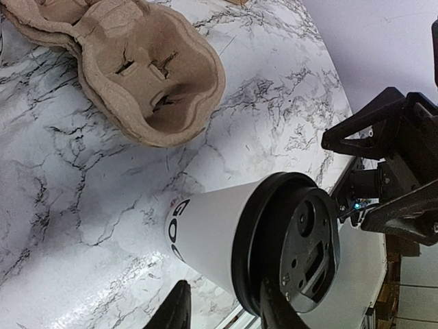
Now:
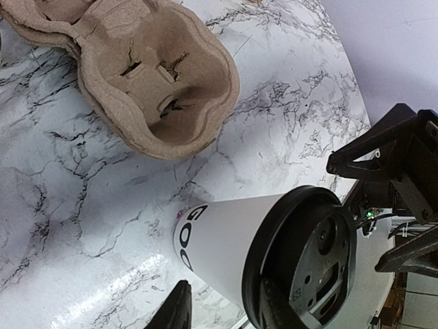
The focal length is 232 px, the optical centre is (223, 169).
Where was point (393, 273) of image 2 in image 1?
[385, 264]
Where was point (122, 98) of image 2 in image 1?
[120, 91]
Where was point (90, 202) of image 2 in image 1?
[88, 192]
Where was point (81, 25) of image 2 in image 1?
[80, 26]
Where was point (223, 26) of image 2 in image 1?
[209, 28]
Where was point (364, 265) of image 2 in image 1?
[354, 256]
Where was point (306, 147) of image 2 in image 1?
[291, 140]
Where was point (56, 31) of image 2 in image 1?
[58, 31]
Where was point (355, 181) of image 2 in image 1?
[341, 173]
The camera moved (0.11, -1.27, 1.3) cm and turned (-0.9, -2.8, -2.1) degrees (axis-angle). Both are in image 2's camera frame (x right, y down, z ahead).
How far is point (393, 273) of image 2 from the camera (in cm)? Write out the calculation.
Same point in image 1: (385, 264)
Lens distortion: too large to triangulate
Estimated depth ≈ 63.0 cm
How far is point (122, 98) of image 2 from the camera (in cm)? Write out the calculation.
Same point in image 1: (120, 91)
Lens distortion: too large to triangulate
Estimated depth ≈ 12.1 cm
